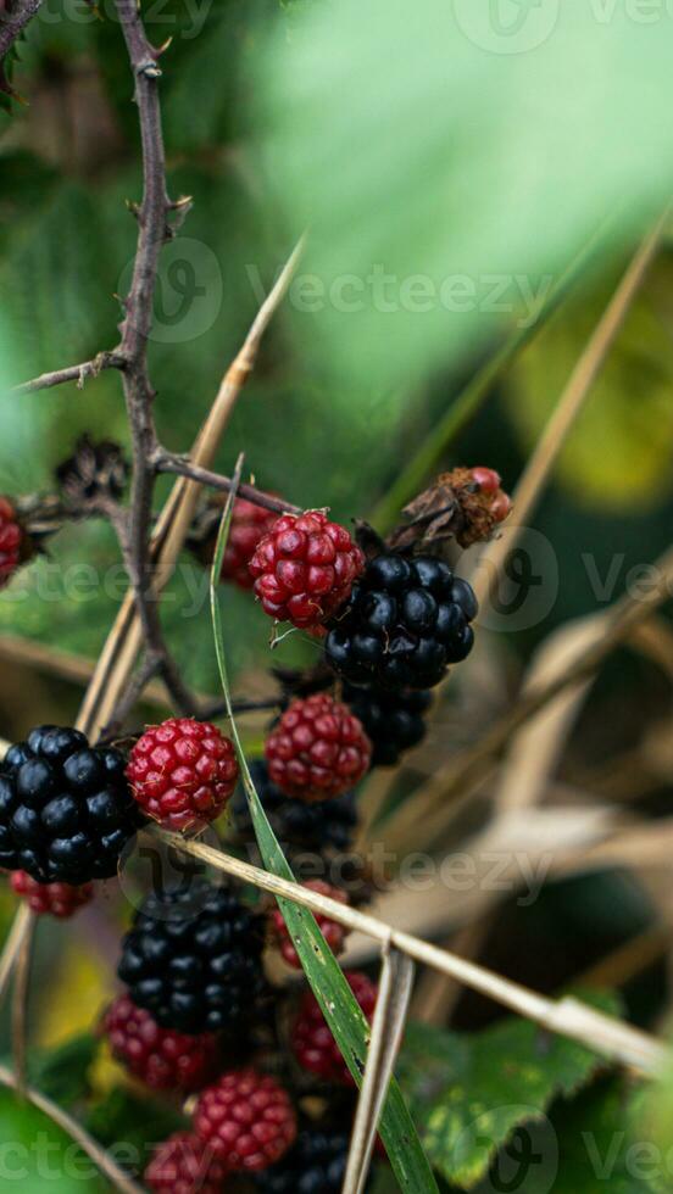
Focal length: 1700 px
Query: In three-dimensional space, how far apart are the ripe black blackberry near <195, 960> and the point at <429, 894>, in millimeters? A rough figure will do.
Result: 120
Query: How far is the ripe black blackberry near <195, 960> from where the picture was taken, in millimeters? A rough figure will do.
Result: 239
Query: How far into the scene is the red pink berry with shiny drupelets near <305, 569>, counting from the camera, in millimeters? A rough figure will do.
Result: 217
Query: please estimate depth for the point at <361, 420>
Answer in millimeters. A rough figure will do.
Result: 349
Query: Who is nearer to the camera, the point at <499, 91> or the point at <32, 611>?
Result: point at <499, 91>
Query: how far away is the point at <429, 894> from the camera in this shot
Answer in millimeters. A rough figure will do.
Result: 352
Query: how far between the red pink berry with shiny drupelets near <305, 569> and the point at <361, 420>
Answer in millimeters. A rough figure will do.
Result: 137
